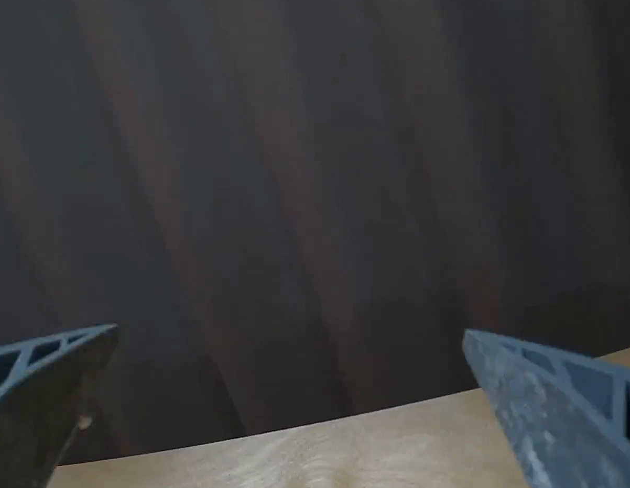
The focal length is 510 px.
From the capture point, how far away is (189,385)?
37.67 inches

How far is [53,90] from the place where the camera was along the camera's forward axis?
2.552 feet

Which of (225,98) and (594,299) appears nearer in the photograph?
(225,98)

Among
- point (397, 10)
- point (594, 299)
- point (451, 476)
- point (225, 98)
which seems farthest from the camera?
point (594, 299)

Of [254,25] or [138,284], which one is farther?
[138,284]

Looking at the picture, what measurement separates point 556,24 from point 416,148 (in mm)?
271

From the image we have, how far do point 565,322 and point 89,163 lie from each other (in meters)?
0.848

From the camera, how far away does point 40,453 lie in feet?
0.273

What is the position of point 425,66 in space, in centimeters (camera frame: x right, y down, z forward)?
(16.3, -25.6, 72.4)

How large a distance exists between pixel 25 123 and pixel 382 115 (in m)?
0.590

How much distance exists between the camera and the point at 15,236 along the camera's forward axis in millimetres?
871

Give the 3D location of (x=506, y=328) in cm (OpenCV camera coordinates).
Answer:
(32.5, 14.7, 87.5)

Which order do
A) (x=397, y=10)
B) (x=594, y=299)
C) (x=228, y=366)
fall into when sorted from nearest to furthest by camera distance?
(x=397, y=10)
(x=594, y=299)
(x=228, y=366)

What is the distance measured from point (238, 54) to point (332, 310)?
44.8 centimetres

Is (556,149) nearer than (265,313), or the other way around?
(556,149)

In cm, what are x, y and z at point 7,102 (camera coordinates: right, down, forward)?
(-51.7, -23.2, 78.7)

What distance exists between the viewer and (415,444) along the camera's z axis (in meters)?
0.303

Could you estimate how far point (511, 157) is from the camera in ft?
2.513

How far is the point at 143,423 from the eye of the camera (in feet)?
3.265

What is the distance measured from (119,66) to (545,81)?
2.139 feet

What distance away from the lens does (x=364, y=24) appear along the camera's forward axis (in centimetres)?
70.7

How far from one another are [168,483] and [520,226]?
659mm

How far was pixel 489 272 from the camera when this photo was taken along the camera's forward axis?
0.837 meters
